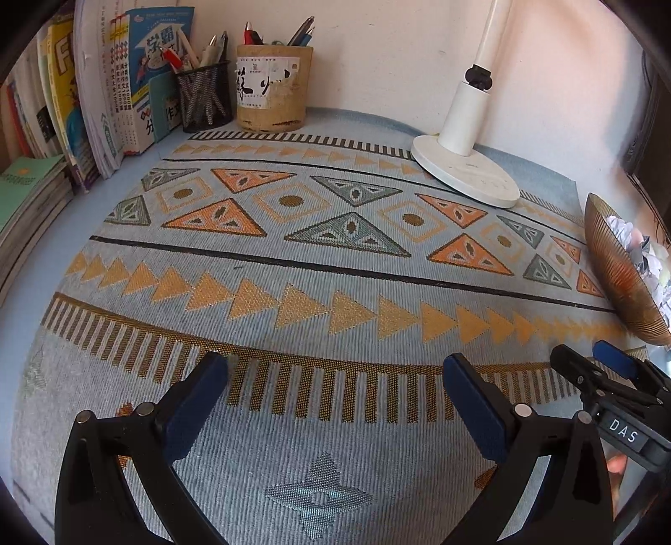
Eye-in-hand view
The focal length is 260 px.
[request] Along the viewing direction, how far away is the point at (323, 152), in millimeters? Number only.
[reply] 258
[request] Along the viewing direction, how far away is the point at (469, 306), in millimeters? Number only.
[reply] 154
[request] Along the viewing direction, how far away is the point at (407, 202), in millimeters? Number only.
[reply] 217
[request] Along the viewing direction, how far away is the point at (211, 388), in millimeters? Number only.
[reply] 89
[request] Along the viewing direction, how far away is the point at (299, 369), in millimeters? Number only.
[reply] 117
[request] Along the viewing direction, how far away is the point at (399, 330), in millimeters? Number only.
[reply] 137
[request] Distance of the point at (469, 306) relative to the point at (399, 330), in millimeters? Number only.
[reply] 57
